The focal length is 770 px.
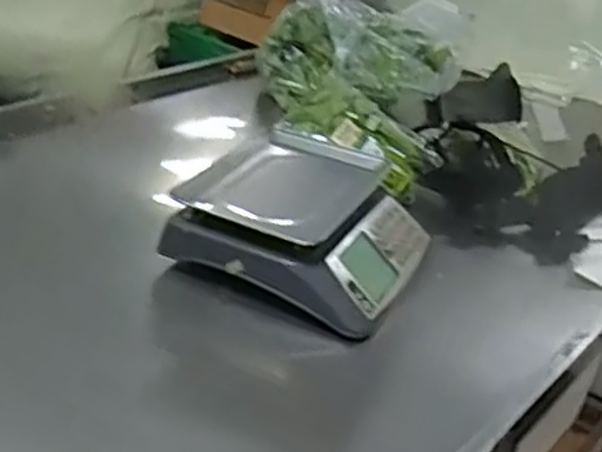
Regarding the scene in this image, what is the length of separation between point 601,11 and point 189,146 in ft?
4.203

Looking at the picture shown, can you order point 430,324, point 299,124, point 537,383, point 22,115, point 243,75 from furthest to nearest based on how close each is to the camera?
1. point 243,75
2. point 22,115
3. point 299,124
4. point 430,324
5. point 537,383

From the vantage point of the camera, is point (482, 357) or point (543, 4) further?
point (543, 4)

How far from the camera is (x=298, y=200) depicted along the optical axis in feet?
4.094

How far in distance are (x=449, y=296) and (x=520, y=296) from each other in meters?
0.111

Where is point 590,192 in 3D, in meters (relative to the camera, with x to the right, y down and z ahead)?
(0.535, -0.062, 1.427)

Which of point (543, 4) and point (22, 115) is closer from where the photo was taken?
point (22, 115)

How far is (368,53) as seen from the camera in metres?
1.619

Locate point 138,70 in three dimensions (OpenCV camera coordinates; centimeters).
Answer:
(-52.6, -50.2, 249.4)

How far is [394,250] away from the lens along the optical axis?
3.900 ft

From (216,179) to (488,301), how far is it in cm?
45.6

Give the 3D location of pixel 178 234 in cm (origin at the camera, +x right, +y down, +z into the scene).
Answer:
(-17.6, 1.3, 110.3)

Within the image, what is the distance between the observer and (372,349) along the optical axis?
1.034m

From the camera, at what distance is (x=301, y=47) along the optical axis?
1683 mm

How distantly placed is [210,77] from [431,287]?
0.917 metres

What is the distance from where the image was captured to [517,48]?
7.514 ft

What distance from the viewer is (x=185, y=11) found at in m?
2.513

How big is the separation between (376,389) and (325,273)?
0.608ft

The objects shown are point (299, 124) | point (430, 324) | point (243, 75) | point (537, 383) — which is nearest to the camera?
point (537, 383)

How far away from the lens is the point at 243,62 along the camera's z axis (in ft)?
6.267

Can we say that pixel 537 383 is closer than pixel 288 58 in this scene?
Yes

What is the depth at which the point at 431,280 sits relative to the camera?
1.229 metres

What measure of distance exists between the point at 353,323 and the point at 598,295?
40.9 cm
